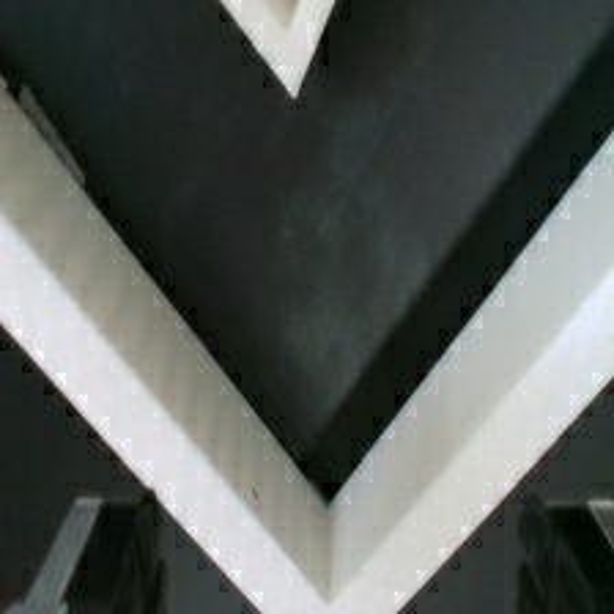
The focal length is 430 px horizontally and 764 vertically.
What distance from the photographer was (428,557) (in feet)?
0.52

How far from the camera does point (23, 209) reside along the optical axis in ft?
0.42

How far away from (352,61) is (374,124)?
0.01 metres

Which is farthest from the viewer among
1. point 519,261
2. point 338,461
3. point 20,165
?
point 338,461

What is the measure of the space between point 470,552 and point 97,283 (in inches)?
6.63

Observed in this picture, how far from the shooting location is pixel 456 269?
0.520 ft

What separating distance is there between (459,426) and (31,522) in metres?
0.19

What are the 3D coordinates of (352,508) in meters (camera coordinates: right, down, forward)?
(0.017, 0.047, 0.177)

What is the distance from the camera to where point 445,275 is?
15.9 cm

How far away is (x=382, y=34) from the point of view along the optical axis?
0.14 m

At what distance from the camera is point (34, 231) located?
5.09 inches

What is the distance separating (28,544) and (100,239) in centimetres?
11.0

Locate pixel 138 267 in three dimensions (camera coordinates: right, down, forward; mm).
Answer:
(-62, -7, 157)

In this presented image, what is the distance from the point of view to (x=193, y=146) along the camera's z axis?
147mm

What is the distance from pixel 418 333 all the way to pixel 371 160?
4.4 centimetres

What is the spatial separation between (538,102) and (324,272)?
0.08 metres

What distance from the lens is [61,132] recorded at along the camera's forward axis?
5.75 inches

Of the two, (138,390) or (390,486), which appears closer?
(138,390)

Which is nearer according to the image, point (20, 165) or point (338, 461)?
point (20, 165)

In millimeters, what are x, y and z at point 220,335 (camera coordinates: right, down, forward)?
(-35, 7, 168)

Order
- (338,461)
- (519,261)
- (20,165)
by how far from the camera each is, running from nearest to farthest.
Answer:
(20,165) → (519,261) → (338,461)

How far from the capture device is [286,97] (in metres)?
0.14

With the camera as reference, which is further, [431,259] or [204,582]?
[204,582]
